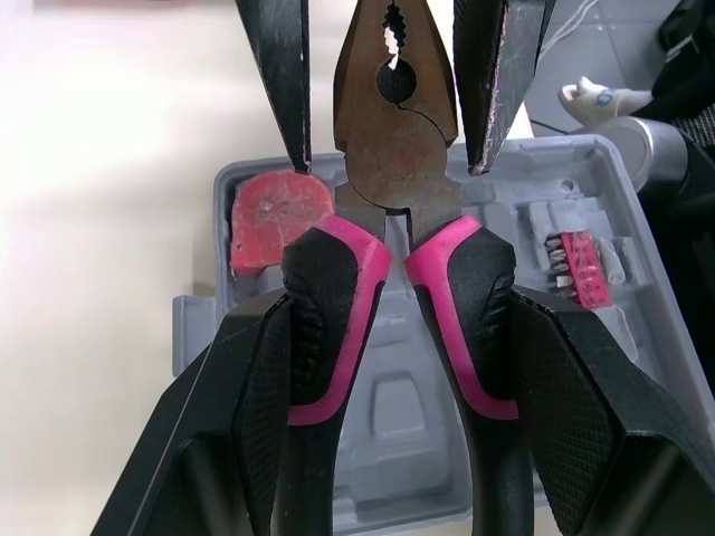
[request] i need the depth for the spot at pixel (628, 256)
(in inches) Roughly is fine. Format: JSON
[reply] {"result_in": 10}
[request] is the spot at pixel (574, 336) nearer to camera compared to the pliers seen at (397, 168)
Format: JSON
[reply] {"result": true}
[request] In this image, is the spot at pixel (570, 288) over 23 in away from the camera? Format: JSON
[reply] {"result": false}
